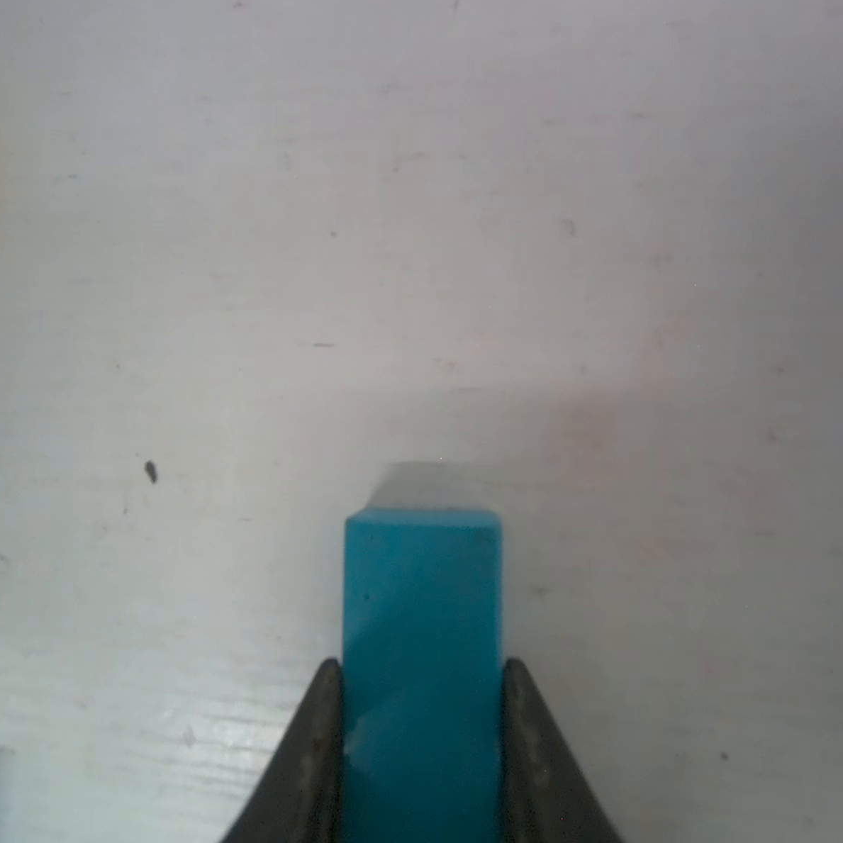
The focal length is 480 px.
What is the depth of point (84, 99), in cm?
11.2
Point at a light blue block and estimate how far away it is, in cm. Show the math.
Pixel: (425, 561)
Endpoints: (344, 675), (500, 676)
Apparent span = √((500 − 344)² + (676 − 675)²) = 156 px
Actual span ≈ 2.7 cm
Depth = focal length × actual span ÷ apparent span = 480 × 2.7 ÷ 156 = 8.3 cm
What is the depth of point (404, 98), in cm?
10.4
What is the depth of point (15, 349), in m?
0.110
